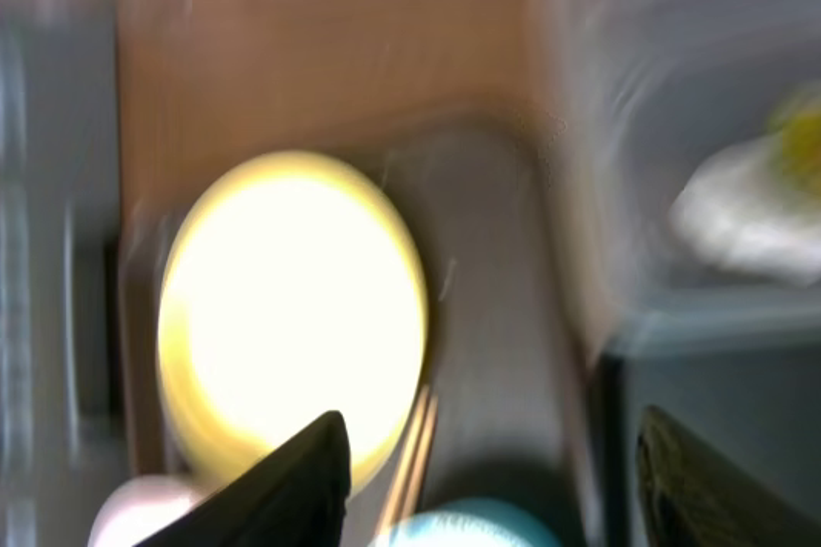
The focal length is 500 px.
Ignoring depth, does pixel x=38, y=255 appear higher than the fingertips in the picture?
yes
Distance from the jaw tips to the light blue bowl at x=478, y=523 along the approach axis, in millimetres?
85 millimetres
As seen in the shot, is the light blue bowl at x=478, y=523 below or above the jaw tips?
below
